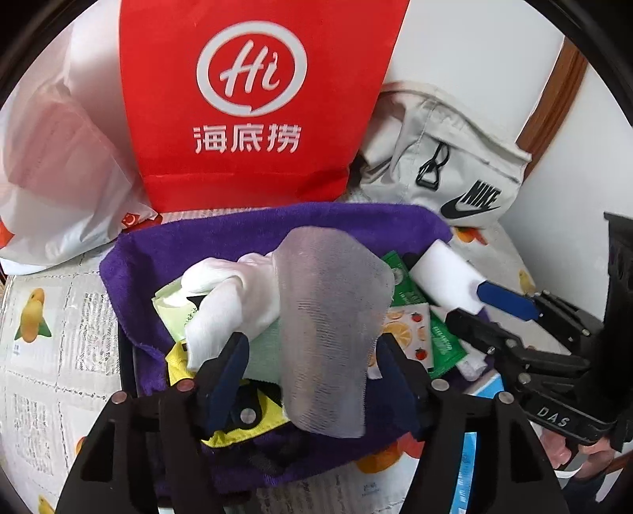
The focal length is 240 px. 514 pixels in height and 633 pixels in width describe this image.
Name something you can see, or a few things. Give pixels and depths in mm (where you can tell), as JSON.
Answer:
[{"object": "purple towel", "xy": [246, 237], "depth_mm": 212}, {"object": "grey see-through mesh cloth", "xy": [329, 327]}, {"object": "white plastic bag", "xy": [59, 177]}, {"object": "pale green pack", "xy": [173, 309], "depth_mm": 151}, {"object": "white glove", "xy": [229, 299], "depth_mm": 112}, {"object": "red paper bag", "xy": [253, 99], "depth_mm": 154}]

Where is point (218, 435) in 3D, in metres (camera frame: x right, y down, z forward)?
(-0.056, 0.097, 0.115)

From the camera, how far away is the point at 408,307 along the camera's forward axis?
202 millimetres

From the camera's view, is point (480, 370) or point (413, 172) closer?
point (480, 370)

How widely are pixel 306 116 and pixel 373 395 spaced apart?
23.8cm

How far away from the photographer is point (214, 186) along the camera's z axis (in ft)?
0.72

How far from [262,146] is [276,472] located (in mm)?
250

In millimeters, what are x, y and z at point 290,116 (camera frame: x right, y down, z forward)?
(-18, -134, 175)

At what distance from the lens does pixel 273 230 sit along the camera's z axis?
0.22 m

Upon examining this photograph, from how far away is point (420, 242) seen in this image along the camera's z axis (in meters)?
0.27

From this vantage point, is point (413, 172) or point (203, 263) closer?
point (203, 263)

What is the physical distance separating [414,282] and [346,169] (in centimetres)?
13.7

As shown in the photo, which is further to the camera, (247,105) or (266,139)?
(266,139)

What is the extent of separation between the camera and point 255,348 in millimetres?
137

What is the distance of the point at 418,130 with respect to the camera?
0.22 m

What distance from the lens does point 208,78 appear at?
12.7 centimetres

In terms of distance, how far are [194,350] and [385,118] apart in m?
0.29

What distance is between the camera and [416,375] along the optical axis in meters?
0.08
